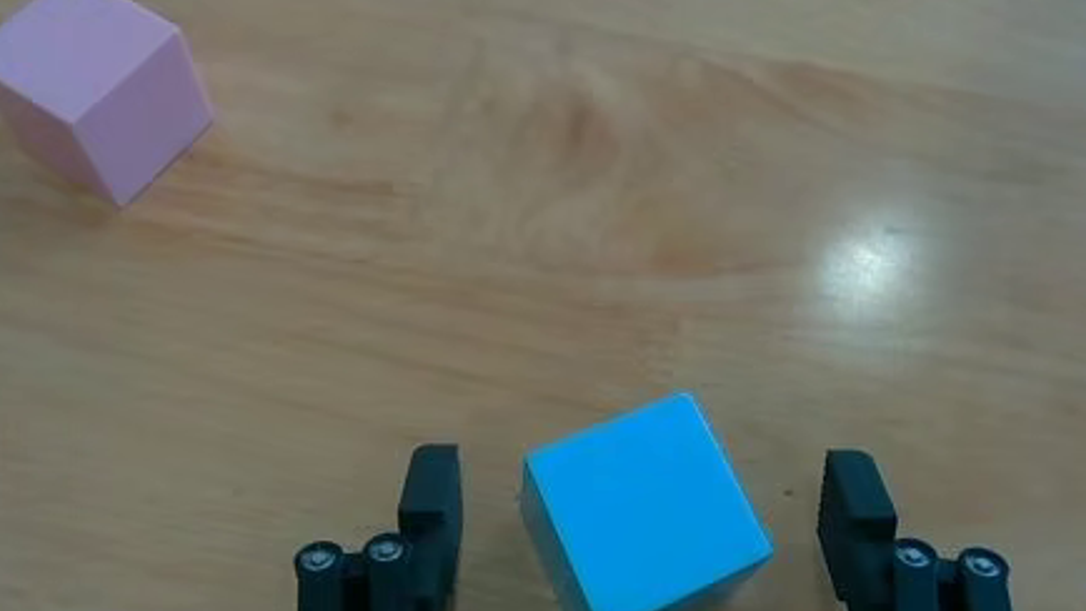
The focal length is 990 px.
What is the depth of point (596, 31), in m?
0.25
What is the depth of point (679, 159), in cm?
22.8
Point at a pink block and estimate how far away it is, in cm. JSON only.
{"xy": [83, 71], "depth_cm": 19.1}
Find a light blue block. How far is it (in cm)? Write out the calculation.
Pixel: (634, 509)
Opposite edges: (588, 431), (680, 606)
Size in pixels = √((680 - 588)² + (606 - 431)²) = 198 px
Actual size ≈ 3.0 cm
Depth = focal length · actual size / size in pixels = 990 · 3.0 / 198 = 15.0 cm
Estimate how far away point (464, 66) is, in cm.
23.7
